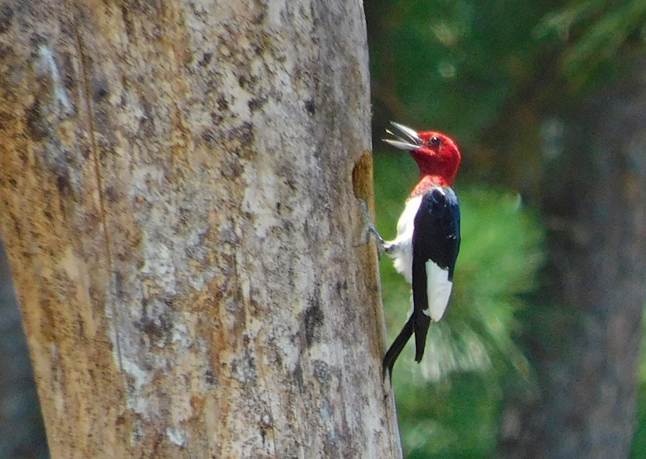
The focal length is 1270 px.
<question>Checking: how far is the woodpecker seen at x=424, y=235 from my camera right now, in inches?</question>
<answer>The woodpecker seen at x=424, y=235 sits about 40.6 inches away.</answer>
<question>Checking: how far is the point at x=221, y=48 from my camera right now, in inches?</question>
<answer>The point at x=221, y=48 sits about 32.9 inches away.</answer>
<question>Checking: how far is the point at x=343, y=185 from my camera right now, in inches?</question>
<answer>The point at x=343, y=185 sits about 35.0 inches away.</answer>
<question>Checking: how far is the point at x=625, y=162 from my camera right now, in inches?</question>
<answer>The point at x=625, y=162 sits about 56.6 inches away.</answer>
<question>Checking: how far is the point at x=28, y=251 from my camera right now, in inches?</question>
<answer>The point at x=28, y=251 sits about 32.8 inches away.</answer>
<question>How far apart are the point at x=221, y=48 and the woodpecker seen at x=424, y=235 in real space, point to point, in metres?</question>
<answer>Around 0.276 metres, point to point.</answer>
